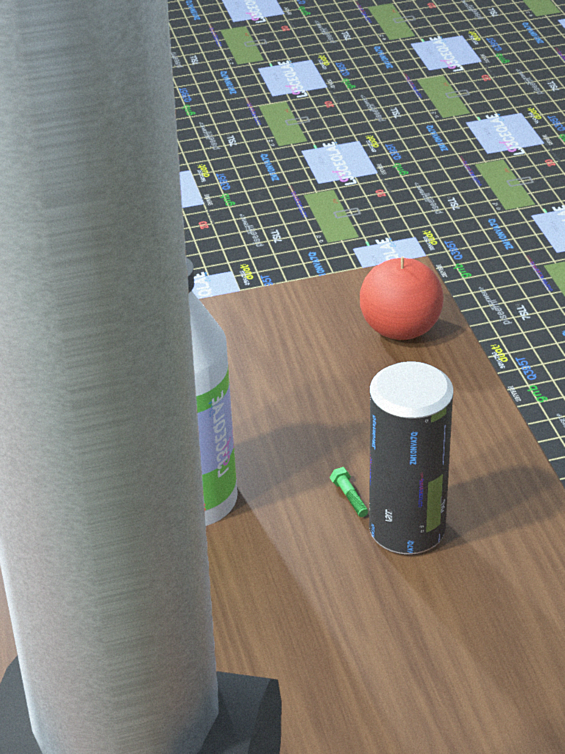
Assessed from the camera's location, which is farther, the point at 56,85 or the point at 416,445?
the point at 416,445

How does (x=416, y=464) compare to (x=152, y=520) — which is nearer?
(x=152, y=520)

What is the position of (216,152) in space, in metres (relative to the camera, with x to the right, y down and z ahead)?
(-0.121, -0.413, 2.791)

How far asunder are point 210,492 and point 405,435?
159 mm

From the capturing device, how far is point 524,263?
8.213 ft

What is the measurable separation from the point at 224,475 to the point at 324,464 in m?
0.094

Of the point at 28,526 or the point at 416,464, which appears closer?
the point at 28,526

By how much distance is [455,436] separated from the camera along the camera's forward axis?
44.34 inches

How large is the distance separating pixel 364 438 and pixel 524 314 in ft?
4.338

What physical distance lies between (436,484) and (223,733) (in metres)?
0.390

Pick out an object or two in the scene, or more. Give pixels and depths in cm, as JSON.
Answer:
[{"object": "can", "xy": [409, 456], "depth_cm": 97.3}]

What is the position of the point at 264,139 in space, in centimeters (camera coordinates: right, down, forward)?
(-3.4, -44.2, 282.0)

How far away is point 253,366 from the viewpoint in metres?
1.195

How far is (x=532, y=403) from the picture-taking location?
2.241 meters

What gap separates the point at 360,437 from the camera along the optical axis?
112.9cm

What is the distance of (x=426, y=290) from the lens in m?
1.177

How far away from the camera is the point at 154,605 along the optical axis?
1.854ft

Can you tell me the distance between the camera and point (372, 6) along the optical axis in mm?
3209
